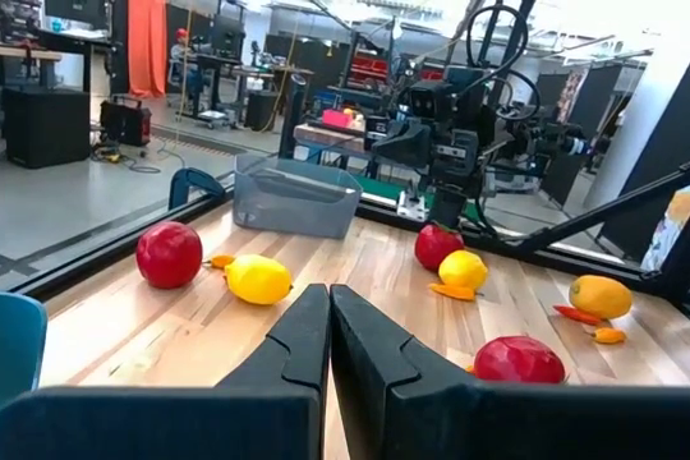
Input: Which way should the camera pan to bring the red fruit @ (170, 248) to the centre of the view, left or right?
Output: left
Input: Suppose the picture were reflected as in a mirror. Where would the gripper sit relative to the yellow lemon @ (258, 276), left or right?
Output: left
